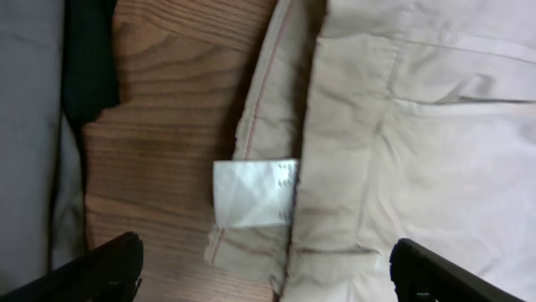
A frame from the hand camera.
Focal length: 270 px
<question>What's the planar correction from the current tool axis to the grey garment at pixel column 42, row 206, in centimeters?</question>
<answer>left 13.6 centimeters / down 2.9 centimeters</answer>
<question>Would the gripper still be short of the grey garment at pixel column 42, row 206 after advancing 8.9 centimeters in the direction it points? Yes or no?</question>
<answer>no</answer>
